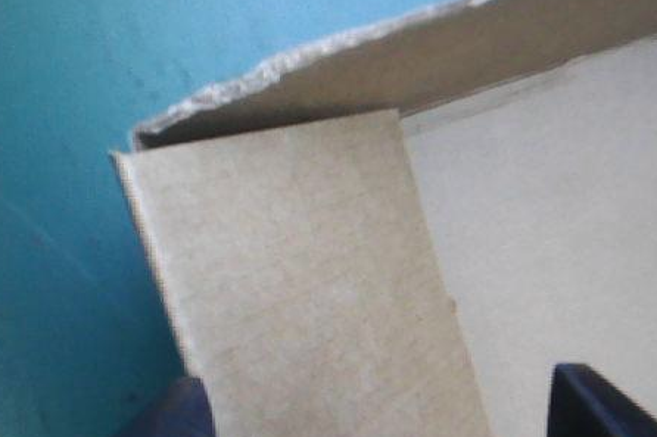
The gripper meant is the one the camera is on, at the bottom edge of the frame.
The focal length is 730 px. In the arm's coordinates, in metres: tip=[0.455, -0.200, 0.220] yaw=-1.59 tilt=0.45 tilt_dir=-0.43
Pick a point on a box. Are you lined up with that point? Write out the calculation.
Box: at (581, 162)
Where the gripper would land: (303, 342)
Offset right in the picture ~ 0.105 m
Offset up in the picture ~ 0.063 m
Picture right, in the arm's axes = (cos(yaw), sin(yaw)) = (cos(-1.59), sin(-1.59)) = (-0.019, -1.000)
Picture up, in the arm's axes = (-sin(yaw), cos(yaw)) = (1.000, -0.019)
Move = offset right * picture right + offset up * picture up = 0.105 * (-0.019, -1.000) + 0.063 * (1.000, -0.019) = (0.061, -0.106) m
Goal = tip + move = (0.455, -0.200) + (0.061, -0.106) = (0.516, -0.306) m
Distance to move = sqrt(0.061**2 + (-0.106)**2) = 0.122 m
Lined up (within 0.02 m)? 0.122 >= 0.02, so no
